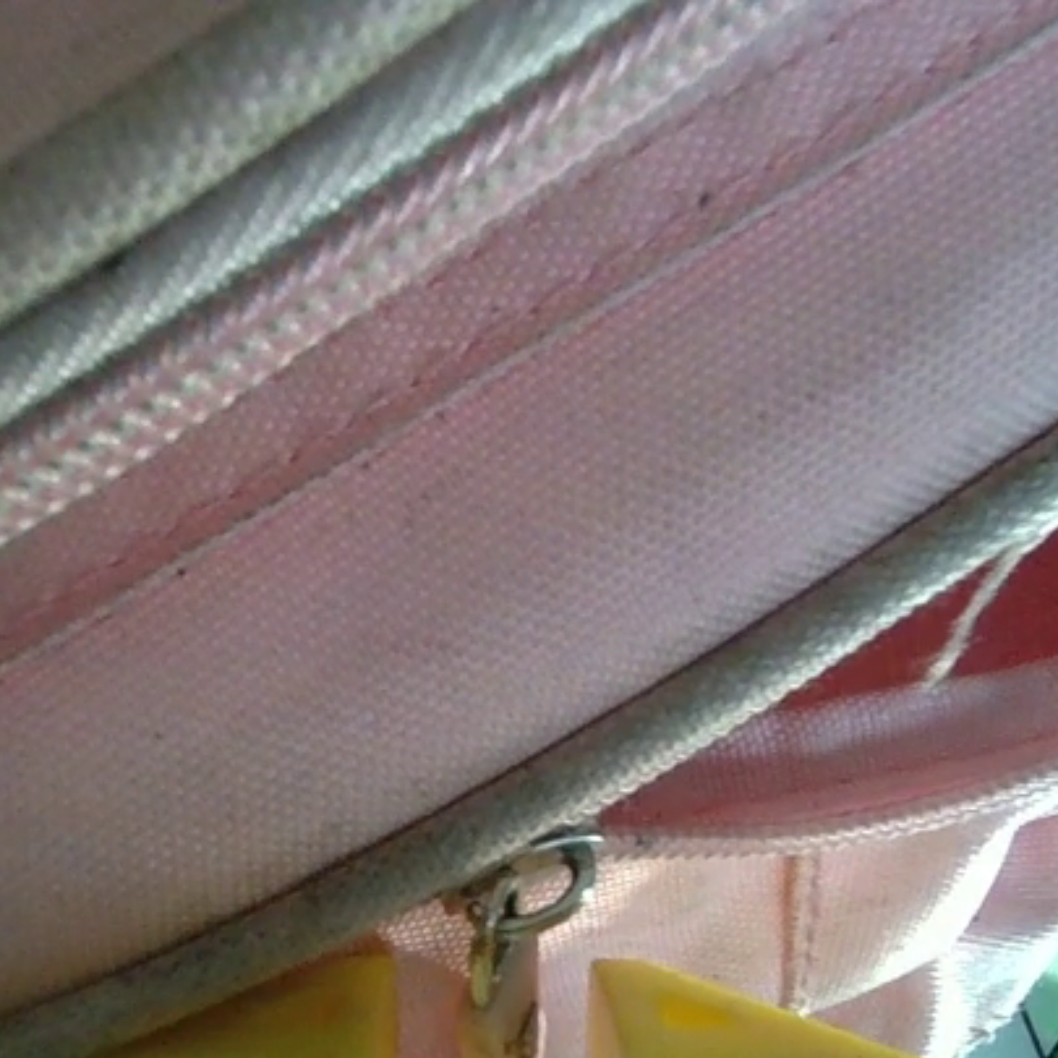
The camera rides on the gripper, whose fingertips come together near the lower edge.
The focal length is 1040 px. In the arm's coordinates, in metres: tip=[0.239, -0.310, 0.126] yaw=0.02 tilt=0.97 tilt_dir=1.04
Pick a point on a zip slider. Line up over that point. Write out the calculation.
Zip slider: pixel (502, 1020)
Spot straight below the gripper: (486, 1008)
Offset right in the image ~ -0.007 m
Offset up in the image ~ -0.001 m
Image right, in the arm's axes = (cos(yaw), sin(yaw)) = (cos(0.02), sin(0.02)) = (1.000, 0.020)
Image up, in the arm's axes = (-sin(yaw), cos(yaw)) = (-0.020, 1.000)
Move = offset right * image right + offset up * image up = -0.007 * (1.000, 0.020) + (-0.001) * (-0.020, 1.000) = (-0.007, -0.001) m
New position = tip + move = (0.239, -0.310) + (-0.007, -0.001) = (0.232, -0.311) m
Length of the move = sqrt((-0.007)**2 + (-0.001)**2) = 0.007 m
Lined up already (within 0.02 m)? 0.007 < 0.02, so yes
